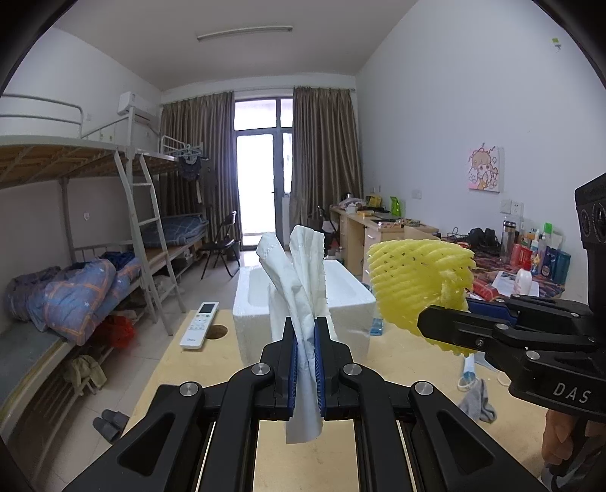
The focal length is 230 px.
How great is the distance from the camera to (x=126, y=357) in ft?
3.920

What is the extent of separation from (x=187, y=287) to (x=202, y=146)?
217.7 cm

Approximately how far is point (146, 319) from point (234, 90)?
3493mm

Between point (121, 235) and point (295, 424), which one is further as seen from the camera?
point (121, 235)

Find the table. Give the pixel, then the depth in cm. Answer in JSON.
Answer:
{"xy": [170, 365], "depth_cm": 35.8}

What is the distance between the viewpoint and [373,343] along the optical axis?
432 millimetres

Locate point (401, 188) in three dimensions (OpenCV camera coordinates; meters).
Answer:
(1.050, -0.807, 2.269)

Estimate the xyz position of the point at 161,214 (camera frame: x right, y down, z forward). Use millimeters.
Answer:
(-2380, -813, 3301)

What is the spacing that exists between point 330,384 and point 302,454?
0.236m

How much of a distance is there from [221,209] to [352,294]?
3.485 metres

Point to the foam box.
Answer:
(352,291)

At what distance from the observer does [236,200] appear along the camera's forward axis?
11.305 feet

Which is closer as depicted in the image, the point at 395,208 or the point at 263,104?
the point at 395,208

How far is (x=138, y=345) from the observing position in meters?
1.352

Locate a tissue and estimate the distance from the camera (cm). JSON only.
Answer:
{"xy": [303, 273], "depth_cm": 13.7}

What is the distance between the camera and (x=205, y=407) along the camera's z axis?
6.5cm

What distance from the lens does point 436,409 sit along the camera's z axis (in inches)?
2.20

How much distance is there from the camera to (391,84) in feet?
6.470

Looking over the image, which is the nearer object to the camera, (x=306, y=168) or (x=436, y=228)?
(x=436, y=228)

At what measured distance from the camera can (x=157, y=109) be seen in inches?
104.82
